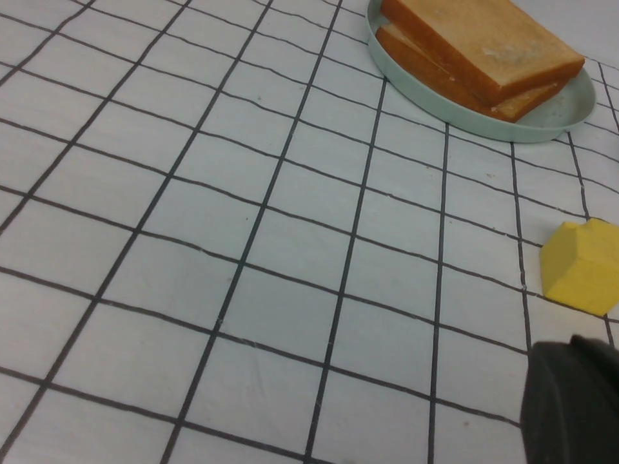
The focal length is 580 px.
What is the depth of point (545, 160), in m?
0.403
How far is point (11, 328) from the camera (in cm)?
21.4
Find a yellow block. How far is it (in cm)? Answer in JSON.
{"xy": [591, 265], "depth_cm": 28.9}
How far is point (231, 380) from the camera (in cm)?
22.6
